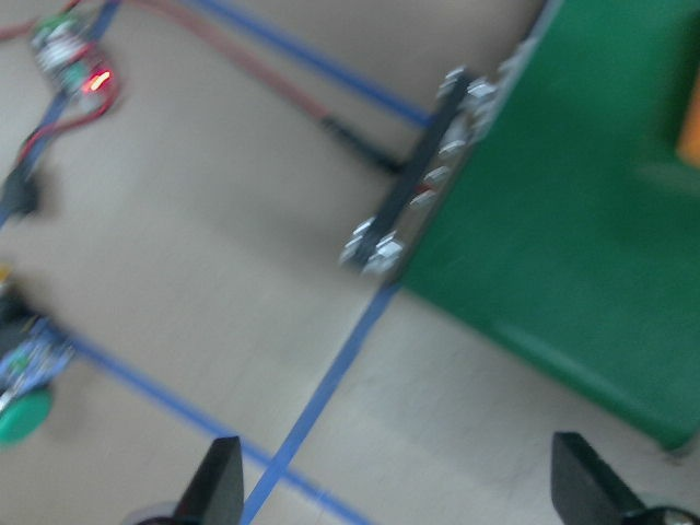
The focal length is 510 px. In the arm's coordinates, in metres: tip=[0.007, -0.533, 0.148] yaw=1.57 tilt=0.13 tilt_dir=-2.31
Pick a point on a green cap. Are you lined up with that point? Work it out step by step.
Green cap: pixel (23, 416)
Going straight down, the gripper lands at: (397, 352)
Error right in the image ≈ -0.239 m
Error up in the image ≈ -0.042 m
Image right, in the arm's axes = (cos(yaw), sin(yaw)) = (cos(1.57), sin(1.57)) = (0.001, 1.000)
Image up, in the arm's axes = (-sin(yaw), cos(yaw)) = (-1.000, 0.001)
Move = error right · image right + error up · image up = -0.239 · (0.001, 1.000) + (-0.042) · (-1.000, 0.001) = (0.042, -0.239) m
New position = tip + move = (0.007, -0.533) + (0.042, -0.239) = (0.049, -0.772) m
Length of the move = √(0.042² + (-0.239)²) = 0.243 m
Lined up (within 0.02 m)? 0.243 ≥ 0.02, so no
